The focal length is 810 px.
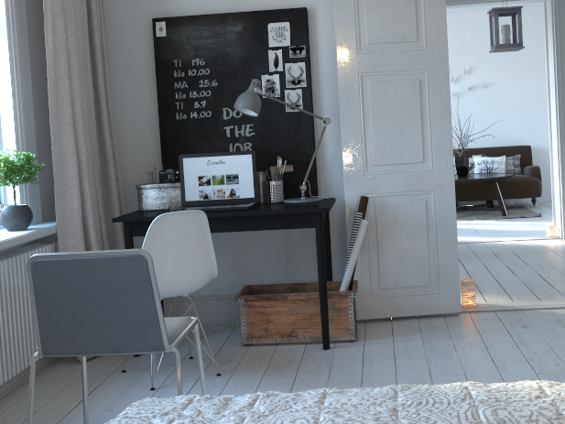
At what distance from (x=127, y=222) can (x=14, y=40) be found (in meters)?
1.11

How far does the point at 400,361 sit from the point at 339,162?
1423mm

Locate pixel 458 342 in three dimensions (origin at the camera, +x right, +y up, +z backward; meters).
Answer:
(0.93, -0.69, -4.28)

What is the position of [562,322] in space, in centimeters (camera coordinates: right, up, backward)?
(158, -63, -456)

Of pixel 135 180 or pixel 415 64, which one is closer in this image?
pixel 415 64

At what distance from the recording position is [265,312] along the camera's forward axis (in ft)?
14.7

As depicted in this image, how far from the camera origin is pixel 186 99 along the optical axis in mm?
4973

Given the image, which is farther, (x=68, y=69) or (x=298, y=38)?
(x=298, y=38)

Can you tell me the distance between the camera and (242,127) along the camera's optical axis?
495 cm

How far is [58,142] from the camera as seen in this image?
4.25 m

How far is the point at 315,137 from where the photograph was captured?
496cm

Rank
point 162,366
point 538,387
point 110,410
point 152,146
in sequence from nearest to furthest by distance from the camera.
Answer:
1. point 538,387
2. point 110,410
3. point 162,366
4. point 152,146

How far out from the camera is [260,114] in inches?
194

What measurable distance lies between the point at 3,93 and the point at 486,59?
28.5 ft

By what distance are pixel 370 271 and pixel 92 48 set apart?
2102 millimetres

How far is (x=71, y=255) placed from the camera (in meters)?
2.69

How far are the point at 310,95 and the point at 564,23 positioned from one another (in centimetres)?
382

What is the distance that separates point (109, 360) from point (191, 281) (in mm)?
861

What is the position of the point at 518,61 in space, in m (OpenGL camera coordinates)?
(3.40, 2.16, -11.52)

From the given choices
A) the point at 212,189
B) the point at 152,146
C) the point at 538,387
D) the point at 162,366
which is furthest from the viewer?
the point at 152,146

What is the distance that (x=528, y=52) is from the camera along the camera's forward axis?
11484mm

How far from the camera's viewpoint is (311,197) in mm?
4766

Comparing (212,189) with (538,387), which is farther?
(212,189)
